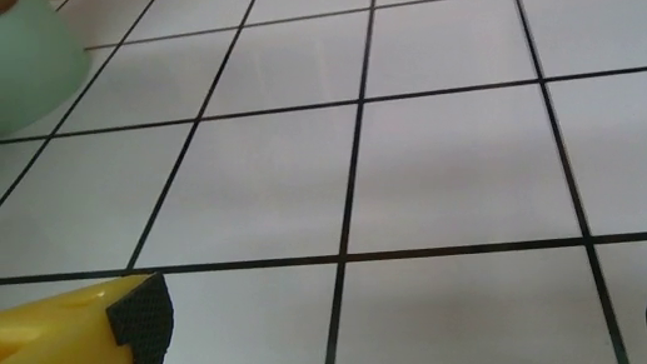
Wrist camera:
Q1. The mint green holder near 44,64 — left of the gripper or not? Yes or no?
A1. Yes.

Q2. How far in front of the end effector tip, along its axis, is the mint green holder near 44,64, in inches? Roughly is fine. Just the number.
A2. 9

